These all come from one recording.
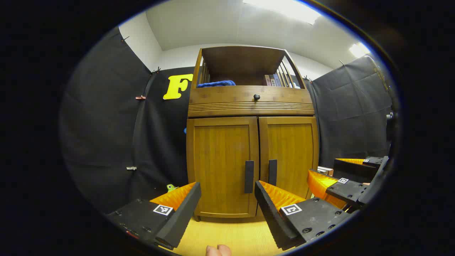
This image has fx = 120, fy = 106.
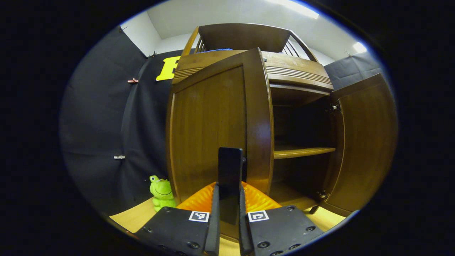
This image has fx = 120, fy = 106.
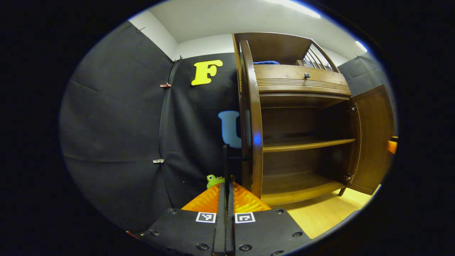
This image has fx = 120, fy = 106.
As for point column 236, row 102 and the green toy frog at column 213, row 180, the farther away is point column 236, row 102.
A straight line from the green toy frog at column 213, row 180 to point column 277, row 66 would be six hundred sixty-five millimetres long.
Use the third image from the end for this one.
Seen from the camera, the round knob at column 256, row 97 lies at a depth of four hundred thirty-one millimetres.
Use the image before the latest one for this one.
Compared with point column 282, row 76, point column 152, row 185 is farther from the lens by ninety-three millimetres.
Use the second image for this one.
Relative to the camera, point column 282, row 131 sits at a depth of six hundred fifty-two millimetres.
